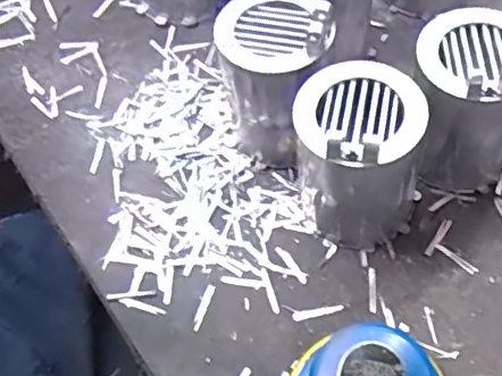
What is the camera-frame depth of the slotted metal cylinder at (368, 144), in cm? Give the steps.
Edges: (360, 59), (360, 250)
Physical size across the line of sight ≈ 13.9 cm
Apparent size = 250 - 59 = 191 px
Focal length ≈ 640 px
Depth = focal length · physical size / apparent size = 640 · 13.9 / 191 = 46.6 cm
